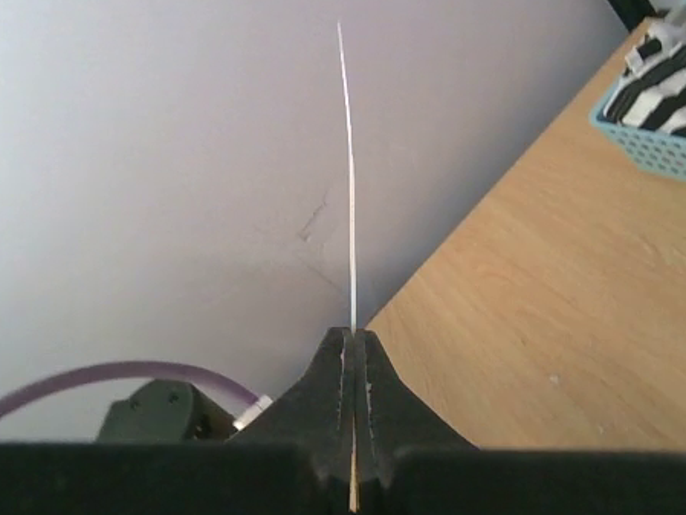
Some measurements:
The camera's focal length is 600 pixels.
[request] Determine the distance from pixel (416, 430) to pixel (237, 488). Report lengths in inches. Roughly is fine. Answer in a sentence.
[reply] The distance is about 2 in.
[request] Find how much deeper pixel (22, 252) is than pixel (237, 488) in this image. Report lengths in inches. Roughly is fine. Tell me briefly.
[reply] Around 26 in deeper.
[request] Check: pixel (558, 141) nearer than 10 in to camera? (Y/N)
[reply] N
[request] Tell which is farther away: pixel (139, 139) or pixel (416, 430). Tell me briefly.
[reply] Farther: pixel (139, 139)
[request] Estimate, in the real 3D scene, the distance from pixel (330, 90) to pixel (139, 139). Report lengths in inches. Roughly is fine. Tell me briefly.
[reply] Around 9 in, point to point.
